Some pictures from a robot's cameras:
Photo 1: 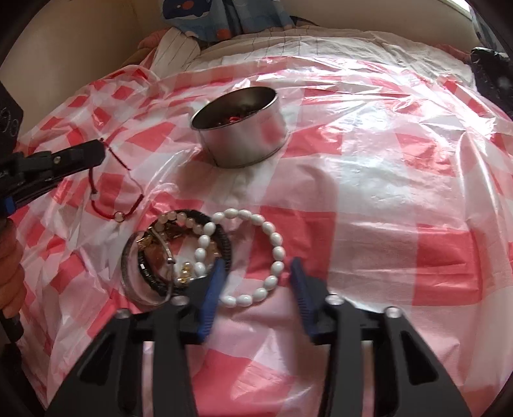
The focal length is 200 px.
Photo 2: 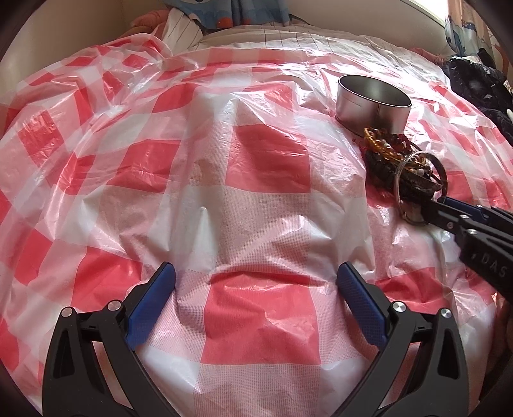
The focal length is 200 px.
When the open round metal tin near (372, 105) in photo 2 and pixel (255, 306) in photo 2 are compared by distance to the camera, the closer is pixel (255, 306) in photo 2.
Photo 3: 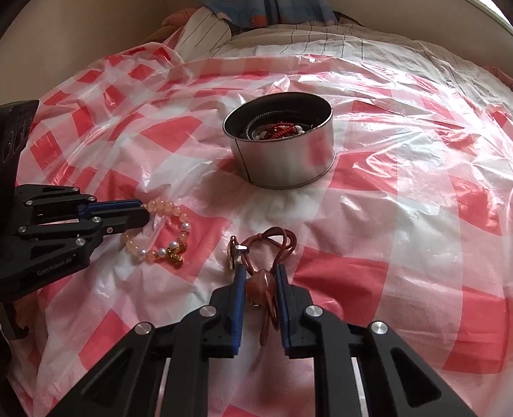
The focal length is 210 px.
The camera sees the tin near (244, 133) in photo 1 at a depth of 16.7 cm.
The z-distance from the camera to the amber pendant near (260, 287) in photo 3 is 10.3 cm.
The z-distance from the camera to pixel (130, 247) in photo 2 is 11.7 cm.
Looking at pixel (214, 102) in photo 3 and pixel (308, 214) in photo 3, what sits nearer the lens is pixel (308, 214) in photo 3.
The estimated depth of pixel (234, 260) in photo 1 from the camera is 12.9 cm.
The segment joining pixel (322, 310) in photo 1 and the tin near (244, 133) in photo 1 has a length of 14.9 cm.
